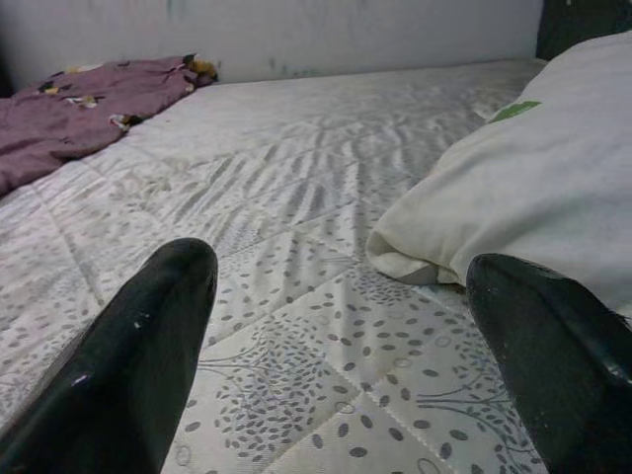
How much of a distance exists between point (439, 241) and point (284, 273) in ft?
0.480

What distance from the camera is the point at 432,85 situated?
1.079 m

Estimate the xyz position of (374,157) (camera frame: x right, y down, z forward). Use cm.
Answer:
(9.0, -12.7, 63.9)

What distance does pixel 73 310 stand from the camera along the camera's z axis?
35.4 cm

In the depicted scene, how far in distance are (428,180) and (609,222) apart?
12.5 centimetres

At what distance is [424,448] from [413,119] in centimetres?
70.5

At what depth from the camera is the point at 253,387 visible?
0.858 feet

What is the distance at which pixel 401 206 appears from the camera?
323 mm

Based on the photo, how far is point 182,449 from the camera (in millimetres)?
229

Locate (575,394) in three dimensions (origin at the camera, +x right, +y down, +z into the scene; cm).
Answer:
(4.2, 2.5, 6.5)

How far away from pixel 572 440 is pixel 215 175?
60.7 cm

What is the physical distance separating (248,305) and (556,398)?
0.286 meters

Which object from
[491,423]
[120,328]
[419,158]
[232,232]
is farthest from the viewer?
[419,158]

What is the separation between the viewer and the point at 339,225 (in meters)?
0.447

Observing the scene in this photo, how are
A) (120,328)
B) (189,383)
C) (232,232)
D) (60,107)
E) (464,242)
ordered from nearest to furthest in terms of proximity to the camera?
(120,328), (189,383), (464,242), (232,232), (60,107)

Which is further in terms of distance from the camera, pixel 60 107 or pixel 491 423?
pixel 60 107

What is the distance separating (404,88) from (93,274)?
0.937 metres

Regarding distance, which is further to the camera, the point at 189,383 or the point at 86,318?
the point at 86,318

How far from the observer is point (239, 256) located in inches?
15.99

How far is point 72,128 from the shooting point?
2.910 ft

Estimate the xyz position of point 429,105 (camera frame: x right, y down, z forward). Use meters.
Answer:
(0.252, -0.300, 0.907)

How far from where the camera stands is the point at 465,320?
300 millimetres

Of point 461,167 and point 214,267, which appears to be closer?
point 214,267
